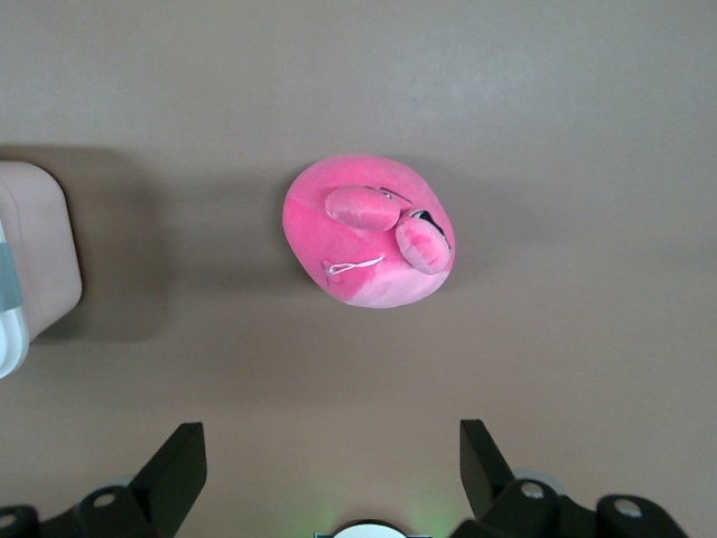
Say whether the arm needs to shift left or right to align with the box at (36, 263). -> Left
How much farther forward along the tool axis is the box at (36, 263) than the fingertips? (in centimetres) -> 27.5 cm
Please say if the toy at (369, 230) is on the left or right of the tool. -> Right
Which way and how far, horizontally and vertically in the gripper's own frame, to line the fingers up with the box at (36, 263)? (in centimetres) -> Left: 31.2 cm / up: 3.5 cm
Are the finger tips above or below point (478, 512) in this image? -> Above
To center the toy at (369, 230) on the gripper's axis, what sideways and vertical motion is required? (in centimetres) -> Right: 1.9 cm / up: 7.0 cm
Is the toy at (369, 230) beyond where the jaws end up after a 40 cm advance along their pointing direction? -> Nope
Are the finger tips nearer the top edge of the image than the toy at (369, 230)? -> Nope
